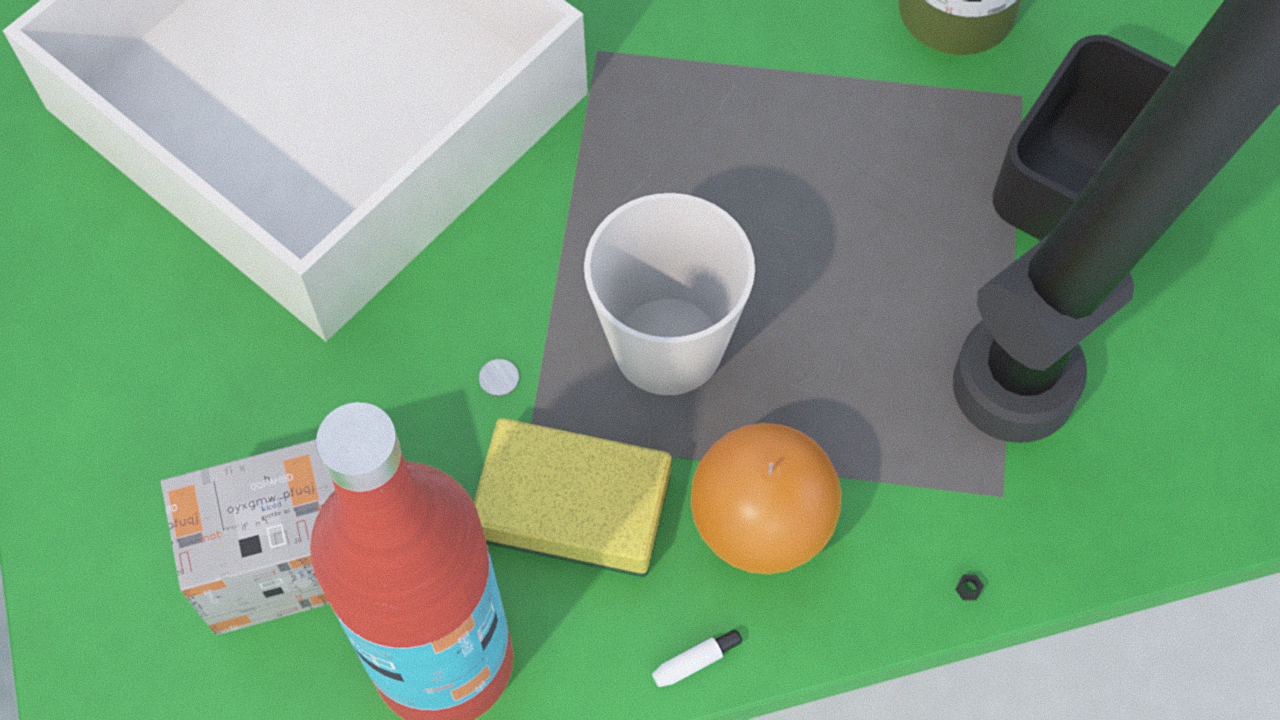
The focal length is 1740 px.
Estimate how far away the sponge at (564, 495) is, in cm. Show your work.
True span ≈ 10.0 cm
Endpoints: (481, 477), (660, 516)
Span in the image = √((660 − 481)² + (516 − 477)²) = 183 px
Depth = focal length × true span / span in the image = 1740 × 10.0 / 183 = 95.1 cm
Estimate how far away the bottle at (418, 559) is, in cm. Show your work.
True span ≈ 7.3 cm
Endpoints: (320, 585), (485, 542)
Span in the image = √((485 − 320)² + (585 − 542)²) = 171 px
Depth = focal length × true span / span in the image = 1740 × 7.3 / 171 = 74.3 cm
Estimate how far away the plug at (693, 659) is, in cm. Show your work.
True span ≈ 5.1 cm
Endpoints: (655, 680), (739, 635)
Span in the image = √((739 − 655)² + (680 − 635)²) = 95 px
Depth = focal length × true span / span in the image = 1740 × 5.1 / 95 = 93.4 cm
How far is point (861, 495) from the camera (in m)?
0.972
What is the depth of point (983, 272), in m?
1.032
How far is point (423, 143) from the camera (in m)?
1.072
